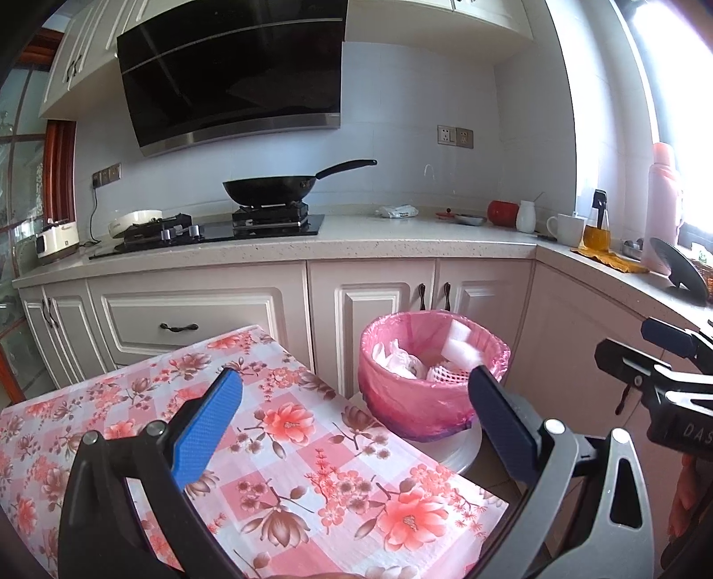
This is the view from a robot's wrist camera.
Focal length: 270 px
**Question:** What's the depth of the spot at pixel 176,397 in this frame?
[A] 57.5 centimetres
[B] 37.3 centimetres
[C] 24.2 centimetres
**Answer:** [B] 37.3 centimetres

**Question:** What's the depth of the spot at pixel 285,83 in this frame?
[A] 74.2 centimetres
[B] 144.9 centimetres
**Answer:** [A] 74.2 centimetres

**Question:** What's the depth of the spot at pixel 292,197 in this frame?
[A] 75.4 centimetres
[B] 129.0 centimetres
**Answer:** [A] 75.4 centimetres

